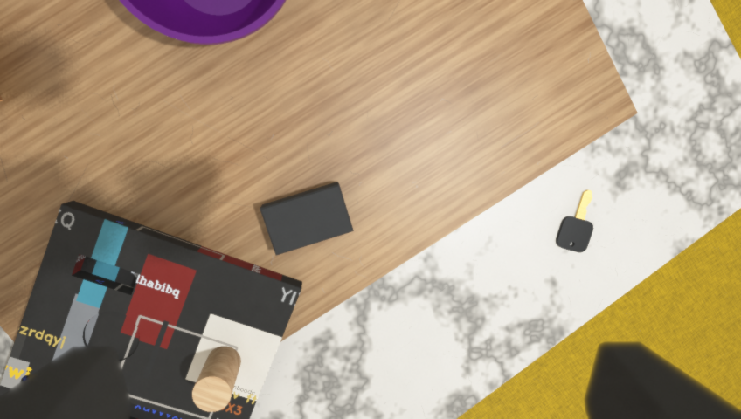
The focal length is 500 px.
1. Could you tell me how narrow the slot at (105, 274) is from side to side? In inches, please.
0.7
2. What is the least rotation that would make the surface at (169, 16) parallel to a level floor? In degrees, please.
62
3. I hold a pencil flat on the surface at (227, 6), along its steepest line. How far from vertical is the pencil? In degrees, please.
90
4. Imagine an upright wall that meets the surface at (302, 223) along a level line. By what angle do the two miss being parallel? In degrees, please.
90
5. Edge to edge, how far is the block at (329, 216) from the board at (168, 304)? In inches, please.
0.7
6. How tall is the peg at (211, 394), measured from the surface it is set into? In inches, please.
1.9
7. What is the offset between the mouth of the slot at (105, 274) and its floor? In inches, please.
0.6
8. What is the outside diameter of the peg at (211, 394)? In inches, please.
1.0
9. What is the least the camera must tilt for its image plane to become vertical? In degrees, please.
79
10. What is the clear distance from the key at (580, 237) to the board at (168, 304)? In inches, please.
8.5
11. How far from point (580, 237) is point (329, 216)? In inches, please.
8.4
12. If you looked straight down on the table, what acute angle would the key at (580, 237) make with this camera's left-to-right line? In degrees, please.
74
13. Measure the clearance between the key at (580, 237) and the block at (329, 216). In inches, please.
6.8
